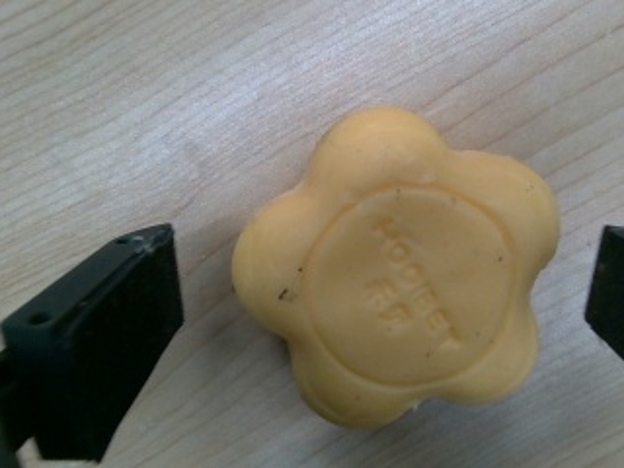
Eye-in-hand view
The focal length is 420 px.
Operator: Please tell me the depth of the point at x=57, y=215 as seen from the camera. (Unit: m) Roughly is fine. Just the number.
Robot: 0.11
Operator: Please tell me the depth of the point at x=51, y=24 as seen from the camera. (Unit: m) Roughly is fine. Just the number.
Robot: 0.10
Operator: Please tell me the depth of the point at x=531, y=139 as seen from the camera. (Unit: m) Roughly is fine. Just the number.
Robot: 0.10
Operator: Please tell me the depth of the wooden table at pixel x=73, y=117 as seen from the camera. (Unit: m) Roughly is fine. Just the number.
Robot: 0.11
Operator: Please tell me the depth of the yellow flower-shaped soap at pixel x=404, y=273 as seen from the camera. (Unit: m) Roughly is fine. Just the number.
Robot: 0.08
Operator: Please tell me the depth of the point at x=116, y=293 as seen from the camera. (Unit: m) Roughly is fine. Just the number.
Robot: 0.07
